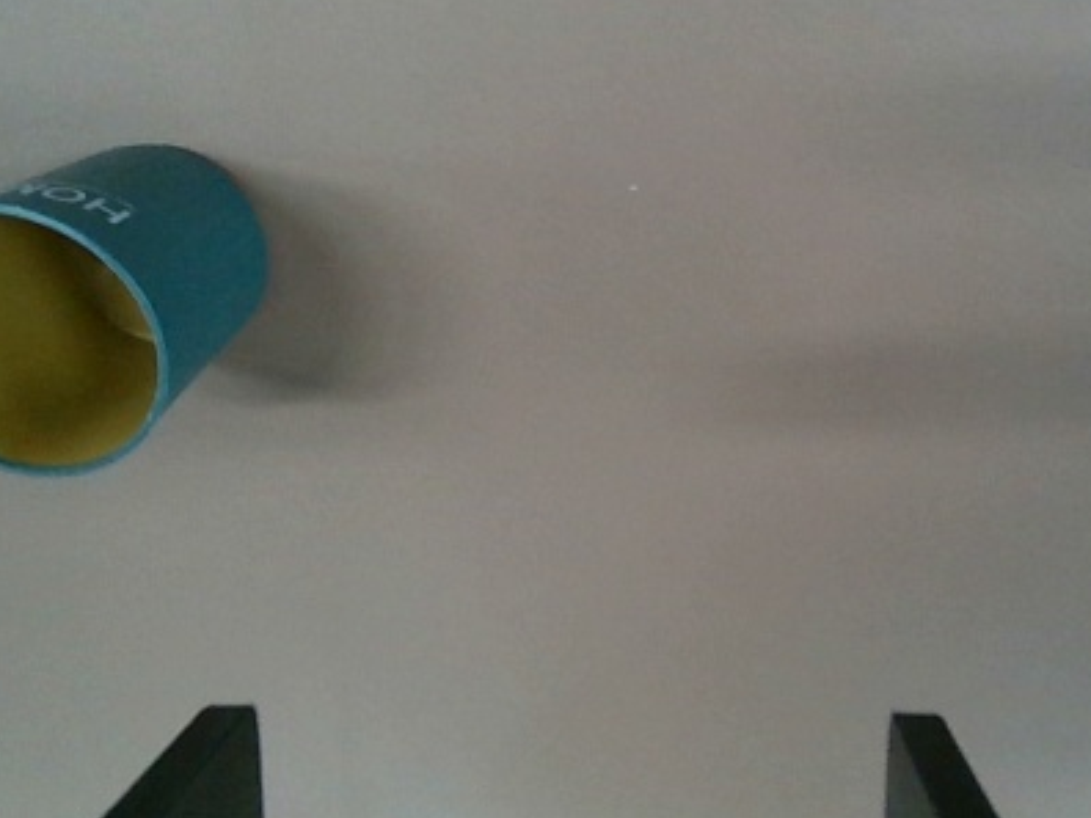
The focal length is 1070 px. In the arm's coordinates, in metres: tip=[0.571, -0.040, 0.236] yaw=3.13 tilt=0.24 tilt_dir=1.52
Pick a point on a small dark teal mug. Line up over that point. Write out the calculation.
Small dark teal mug: pixel (45, 315)
Where the gripper would land: (622, 284)
Gap right in the image ≈ -0.202 m
Gap up in the image ≈ -0.003 m
Image right, in the arm's axes = (cos(yaw), sin(yaw)) = (cos(3.13), sin(3.13)) = (-1.000, 0.012)
Image up, in the arm's axes = (-sin(yaw), cos(yaw)) = (-0.012, -1.000)
Move = gap right × image right + gap up × image up = -0.202 × (-1.000, 0.012) + (-0.003) × (-0.012, -1.000) = (0.202, 0.001) m
Target = tip + move = (0.571, -0.040) + (0.202, 0.001) = (0.773, -0.039) m
Length of the move = √(0.202² + 0.001²) = 0.202 m
Lined up before the move (within 0.02 m)? 0.202 ≥ 0.02, so no
